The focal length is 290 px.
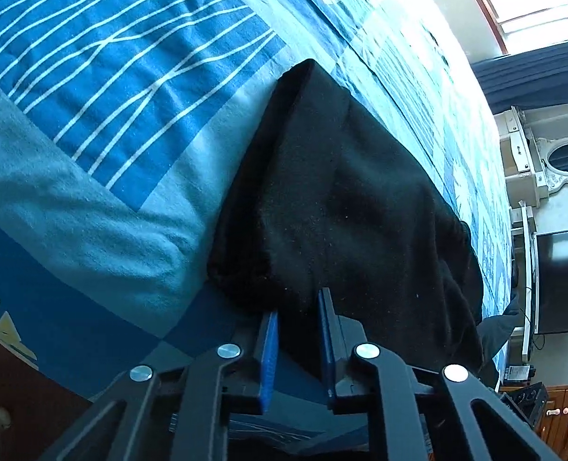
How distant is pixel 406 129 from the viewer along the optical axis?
0.288 metres

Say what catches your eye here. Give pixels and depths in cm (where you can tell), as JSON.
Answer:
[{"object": "black pants", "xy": [346, 213], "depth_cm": 15.8}, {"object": "white dresser", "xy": [522, 156], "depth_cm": 185.7}, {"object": "black television", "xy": [566, 277]}, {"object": "blue patterned bedspread", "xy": [113, 63], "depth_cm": 9.7}, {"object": "brown wooden cabinet", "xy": [566, 417]}]

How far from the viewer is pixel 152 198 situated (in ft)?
0.354

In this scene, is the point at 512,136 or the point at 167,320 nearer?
the point at 167,320

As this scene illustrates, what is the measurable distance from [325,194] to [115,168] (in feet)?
0.333

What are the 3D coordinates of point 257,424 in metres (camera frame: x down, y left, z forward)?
(0.148, 0.022, 0.181)

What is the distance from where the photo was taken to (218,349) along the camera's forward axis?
0.078 metres

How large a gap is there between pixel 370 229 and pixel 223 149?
96 mm

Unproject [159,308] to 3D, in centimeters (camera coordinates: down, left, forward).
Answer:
(3.2, 5.2, 10.8)

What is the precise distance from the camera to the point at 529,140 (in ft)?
6.968

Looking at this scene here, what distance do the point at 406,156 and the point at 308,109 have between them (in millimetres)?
109

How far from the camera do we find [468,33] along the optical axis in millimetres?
1966

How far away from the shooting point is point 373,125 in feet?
0.621

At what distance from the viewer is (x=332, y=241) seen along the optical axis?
0.479 ft

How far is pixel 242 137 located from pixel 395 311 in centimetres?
14.2

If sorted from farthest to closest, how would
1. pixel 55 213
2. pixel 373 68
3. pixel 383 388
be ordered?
pixel 373 68, pixel 55 213, pixel 383 388

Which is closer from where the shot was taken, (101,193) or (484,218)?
(101,193)

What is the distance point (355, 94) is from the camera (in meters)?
0.225
